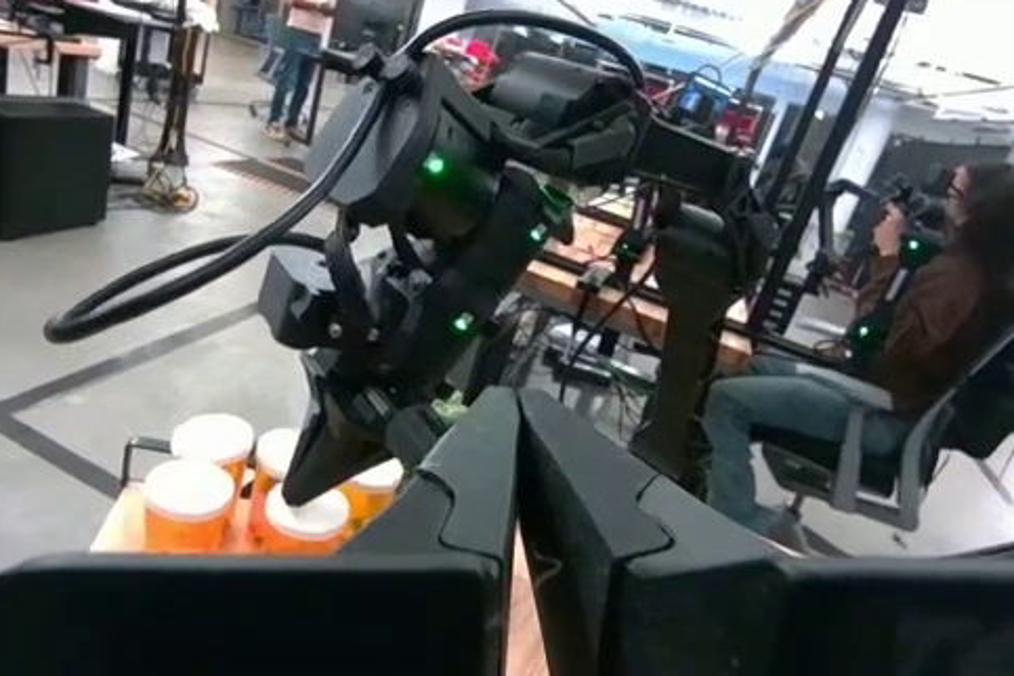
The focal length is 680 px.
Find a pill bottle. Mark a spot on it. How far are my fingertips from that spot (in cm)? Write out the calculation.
Where the fingertips would meet: pixel (526, 423), depth ≈ 11.0 cm
Pill bottle: pixel (187, 486), depth ≈ 36.9 cm
Forward = object depth − fingertip depth = 36.9 − 11.0 = 25.9 cm
Right of the fingertips ≈ -16.0 cm
Down from the fingertips ≈ 8.0 cm
Straight-line distance = √(forward² + right² + down²) = √(25.9² + (-16.0)² + 8.0²) = 31.5 cm
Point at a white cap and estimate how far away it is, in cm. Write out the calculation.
Position in the image: (313, 521)
Edges: (265, 511), (347, 517)
Size in pixels = √((347 − 265)² + (517 − 511)²) = 82 px
Physical size ≈ 4.7 cm
Distance = focal length × physical size / size in pixels = 680 × 4.7 / 82 = 39.0 cm
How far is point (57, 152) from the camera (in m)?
3.112
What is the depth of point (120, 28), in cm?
369.5
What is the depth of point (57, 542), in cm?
160.1
